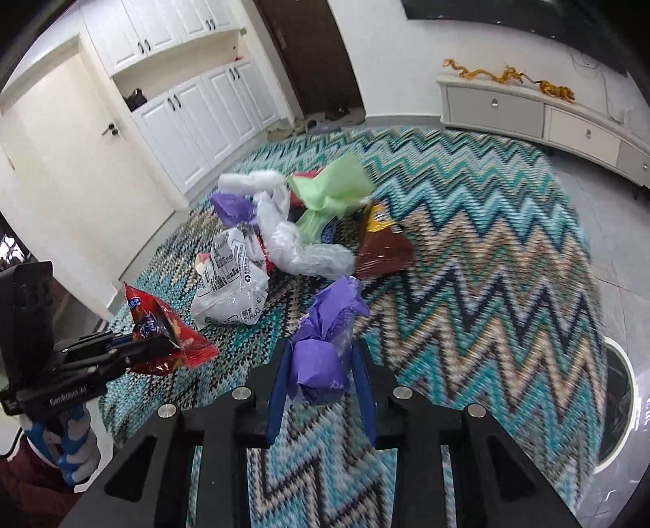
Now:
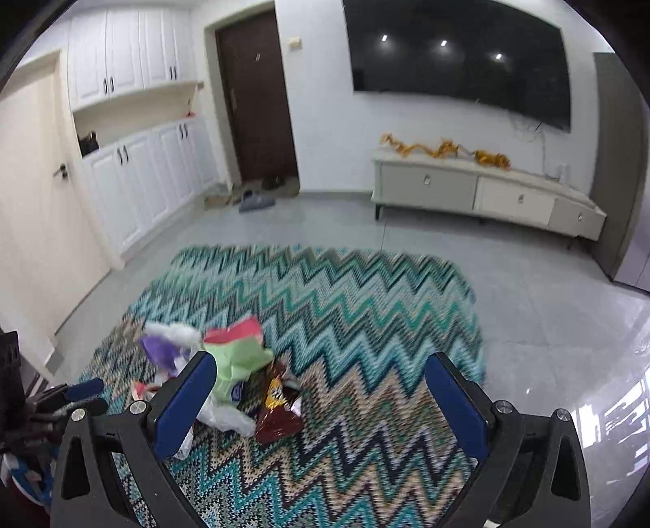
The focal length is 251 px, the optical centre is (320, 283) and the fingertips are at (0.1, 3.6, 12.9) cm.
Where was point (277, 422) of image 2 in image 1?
[383, 249]
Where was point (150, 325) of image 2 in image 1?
[225, 178]
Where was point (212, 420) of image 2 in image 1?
[296, 261]
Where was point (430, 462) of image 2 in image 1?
[556, 321]
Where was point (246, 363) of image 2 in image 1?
[342, 195]
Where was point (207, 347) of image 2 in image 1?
[296, 179]
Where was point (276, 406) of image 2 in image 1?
[382, 228]
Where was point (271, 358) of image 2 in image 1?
[367, 200]
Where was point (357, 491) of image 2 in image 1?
[481, 353]
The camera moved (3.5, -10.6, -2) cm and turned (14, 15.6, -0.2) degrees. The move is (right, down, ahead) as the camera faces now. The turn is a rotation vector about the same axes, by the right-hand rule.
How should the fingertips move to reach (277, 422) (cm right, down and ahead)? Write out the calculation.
Match in image 1: (383, 249)
Lens distortion: too large to triangulate
Depth by eye: about 19.5 cm
Right of the camera: about -3.8 cm
Down from the camera: about 12.3 cm
Offset = (right, down, depth) - fingertips = (-3.8, 12.3, 19.5) - (0.1, 3.6, 12.9) = (-3.9, 8.7, 6.6) cm
Between the fingers? no
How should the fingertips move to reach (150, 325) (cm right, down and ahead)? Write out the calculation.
Match in image 1: (225, 178)
Lens distortion: too large to triangulate
Depth by eye: about 23.7 cm
Right of the camera: about -19.6 cm
Down from the camera: about 4.8 cm
Offset = (right, down, depth) - fingertips = (-19.6, 4.8, 23.7) - (0.1, 3.6, 12.9) = (-19.7, 1.2, 10.8) cm
Between the fingers? no
